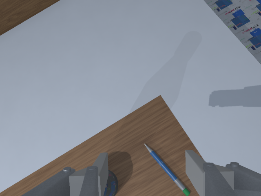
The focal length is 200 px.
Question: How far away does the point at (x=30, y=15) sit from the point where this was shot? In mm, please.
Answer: 650 mm

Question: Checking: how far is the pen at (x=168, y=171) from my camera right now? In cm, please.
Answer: 40.9 cm

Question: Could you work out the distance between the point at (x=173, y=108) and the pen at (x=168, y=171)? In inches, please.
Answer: 5.4 in

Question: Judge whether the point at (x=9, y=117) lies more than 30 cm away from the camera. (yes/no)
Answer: yes

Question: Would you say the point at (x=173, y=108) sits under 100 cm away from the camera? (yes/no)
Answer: yes

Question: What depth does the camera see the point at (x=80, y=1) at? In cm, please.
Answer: 62.9 cm

